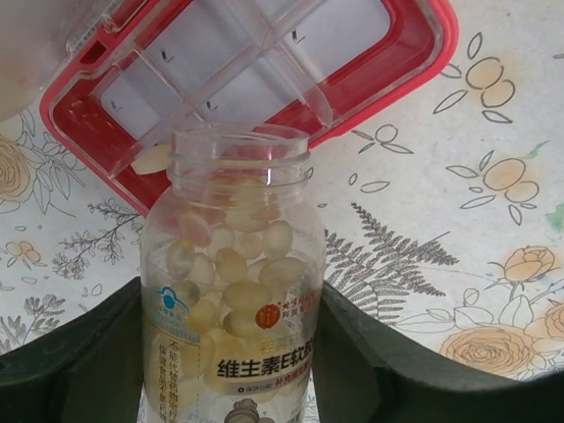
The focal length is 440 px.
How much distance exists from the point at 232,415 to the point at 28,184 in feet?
0.446

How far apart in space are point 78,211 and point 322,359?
12.6 cm

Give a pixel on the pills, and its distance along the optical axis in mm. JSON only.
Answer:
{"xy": [251, 285], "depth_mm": 97}

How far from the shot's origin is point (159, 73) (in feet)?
0.451

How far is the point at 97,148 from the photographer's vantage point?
14.6 centimetres

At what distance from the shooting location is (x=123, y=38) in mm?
123

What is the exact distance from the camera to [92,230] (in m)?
0.191

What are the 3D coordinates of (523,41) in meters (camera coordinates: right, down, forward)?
(0.065, -0.046, 0.127)

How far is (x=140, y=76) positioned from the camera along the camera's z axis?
0.139 m

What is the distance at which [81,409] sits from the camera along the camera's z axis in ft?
0.235

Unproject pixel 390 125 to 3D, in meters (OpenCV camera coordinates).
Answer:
(0.034, -0.027, 0.147)

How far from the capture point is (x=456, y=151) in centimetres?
15.0

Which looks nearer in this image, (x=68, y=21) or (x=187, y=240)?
(x=187, y=240)

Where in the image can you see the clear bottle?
[235, 234]

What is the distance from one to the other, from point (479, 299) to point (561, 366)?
0.060 metres

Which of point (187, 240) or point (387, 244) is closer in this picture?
point (187, 240)

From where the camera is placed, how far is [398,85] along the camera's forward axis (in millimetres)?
124

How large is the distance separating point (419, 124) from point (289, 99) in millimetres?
42

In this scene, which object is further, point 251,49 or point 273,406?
point 251,49
